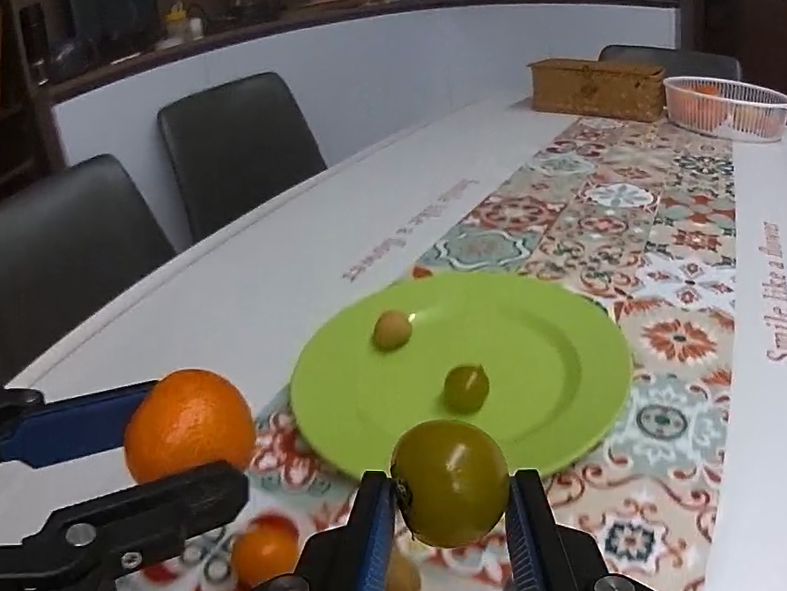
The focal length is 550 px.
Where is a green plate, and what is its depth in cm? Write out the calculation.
Location: (556, 362)
Endpoints: (292, 376), (630, 371)
Size in pixels = sqrt((630 - 292)**2 + (376 - 371)**2) = 338 px
Physical size ~ 21.8 cm
Distance = focal length * physical size / size in pixels = 550 * 21.8 / 338 = 35.5 cm
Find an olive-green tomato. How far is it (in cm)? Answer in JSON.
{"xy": [449, 470], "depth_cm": 10.8}
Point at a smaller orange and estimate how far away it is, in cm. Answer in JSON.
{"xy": [263, 554], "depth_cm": 23.5}
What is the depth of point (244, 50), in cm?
112.5
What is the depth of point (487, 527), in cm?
11.1
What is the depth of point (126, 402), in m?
0.15
